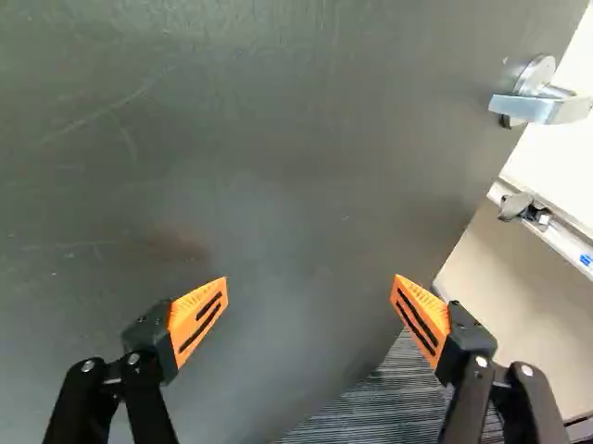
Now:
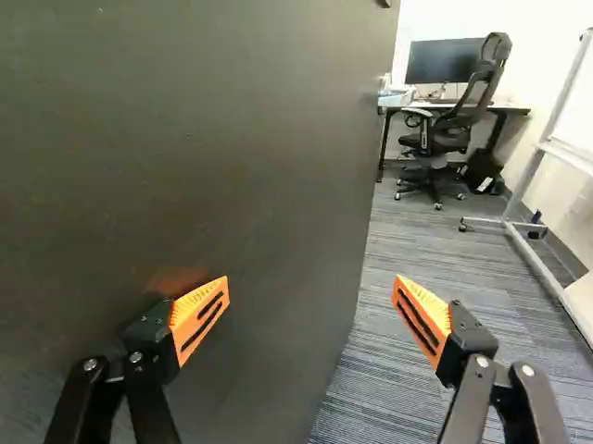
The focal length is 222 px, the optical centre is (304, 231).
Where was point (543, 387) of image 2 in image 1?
on the gripper
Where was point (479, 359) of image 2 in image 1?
on the gripper
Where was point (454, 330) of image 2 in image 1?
on the gripper
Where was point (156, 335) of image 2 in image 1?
on the gripper
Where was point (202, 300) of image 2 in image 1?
on the gripper
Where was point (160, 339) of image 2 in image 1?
on the gripper
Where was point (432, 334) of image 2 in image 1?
on the gripper
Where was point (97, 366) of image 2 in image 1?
on the gripper
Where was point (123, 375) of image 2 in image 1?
on the gripper
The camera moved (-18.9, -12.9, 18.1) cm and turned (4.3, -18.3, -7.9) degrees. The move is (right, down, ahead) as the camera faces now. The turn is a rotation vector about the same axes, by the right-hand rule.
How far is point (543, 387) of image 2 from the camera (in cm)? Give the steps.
Match in image 1: it moves with the camera, so can't triangulate
Estimated depth ≈ 9.0 cm
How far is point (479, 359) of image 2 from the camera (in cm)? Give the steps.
Match in image 1: it moves with the camera, so can't triangulate
Estimated depth ≈ 10.4 cm
